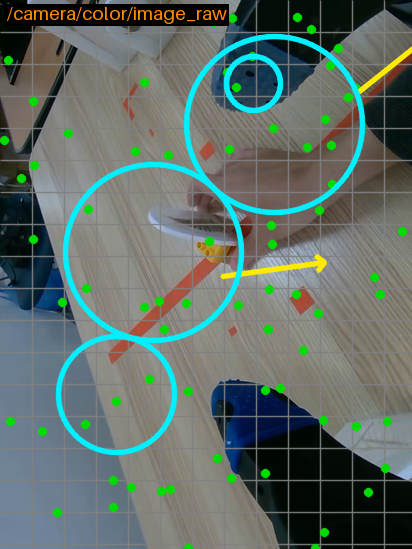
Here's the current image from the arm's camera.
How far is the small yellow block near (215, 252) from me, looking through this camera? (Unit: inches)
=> 14.6
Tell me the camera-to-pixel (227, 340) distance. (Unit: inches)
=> 15.1
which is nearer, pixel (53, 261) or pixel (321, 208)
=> pixel (321, 208)
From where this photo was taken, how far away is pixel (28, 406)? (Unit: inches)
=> 51.0
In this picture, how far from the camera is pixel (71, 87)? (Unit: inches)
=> 25.6
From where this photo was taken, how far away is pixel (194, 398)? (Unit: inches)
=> 16.2
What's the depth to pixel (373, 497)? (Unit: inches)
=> 2.7
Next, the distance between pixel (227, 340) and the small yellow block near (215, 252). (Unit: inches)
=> 4.0
